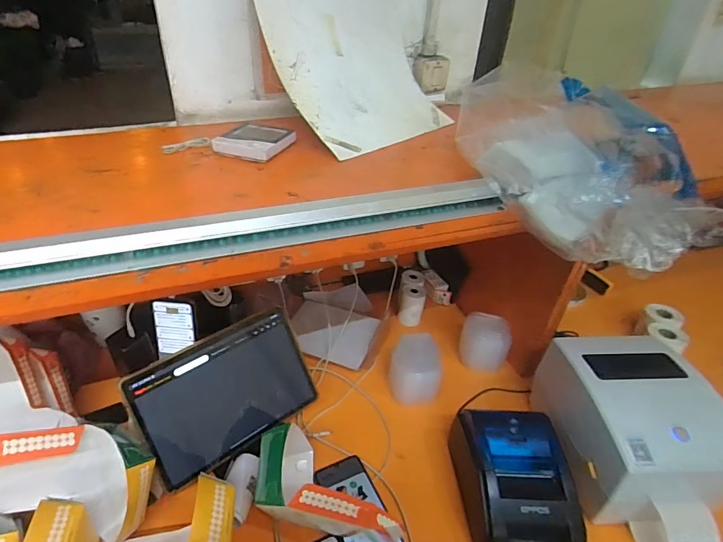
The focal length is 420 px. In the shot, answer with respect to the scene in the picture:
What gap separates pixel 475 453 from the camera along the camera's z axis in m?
0.600

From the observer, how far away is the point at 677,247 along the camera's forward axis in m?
0.472

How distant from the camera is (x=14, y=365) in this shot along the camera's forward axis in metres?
0.560

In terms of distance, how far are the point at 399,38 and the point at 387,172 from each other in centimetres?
35.8

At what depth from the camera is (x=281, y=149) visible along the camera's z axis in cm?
62.6

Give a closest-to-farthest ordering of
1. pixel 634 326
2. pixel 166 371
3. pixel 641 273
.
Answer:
pixel 641 273
pixel 166 371
pixel 634 326

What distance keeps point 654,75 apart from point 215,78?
1142 mm

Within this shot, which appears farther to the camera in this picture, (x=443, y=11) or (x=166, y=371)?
(x=443, y=11)

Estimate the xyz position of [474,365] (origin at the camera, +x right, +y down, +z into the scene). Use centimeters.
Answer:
(20.9, 17.9, 82.5)

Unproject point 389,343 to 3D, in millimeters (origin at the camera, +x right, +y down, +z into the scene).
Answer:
(54, 150, 890)

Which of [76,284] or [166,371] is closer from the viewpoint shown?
[76,284]

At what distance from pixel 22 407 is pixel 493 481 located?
2.138ft

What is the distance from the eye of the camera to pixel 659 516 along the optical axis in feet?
1.803

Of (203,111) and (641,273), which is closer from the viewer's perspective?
(641,273)

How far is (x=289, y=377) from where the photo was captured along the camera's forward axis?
65.6cm

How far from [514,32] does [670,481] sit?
88.15 inches

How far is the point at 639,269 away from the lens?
485 mm

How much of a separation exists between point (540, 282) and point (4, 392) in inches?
33.35

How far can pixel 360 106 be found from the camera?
2.370ft

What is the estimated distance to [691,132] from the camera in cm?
95.1

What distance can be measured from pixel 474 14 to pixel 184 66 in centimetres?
55.1

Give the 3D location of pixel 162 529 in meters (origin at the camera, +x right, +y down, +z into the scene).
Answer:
(-0.269, 0.348, 0.545)

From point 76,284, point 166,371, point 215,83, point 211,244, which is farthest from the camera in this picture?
point 215,83
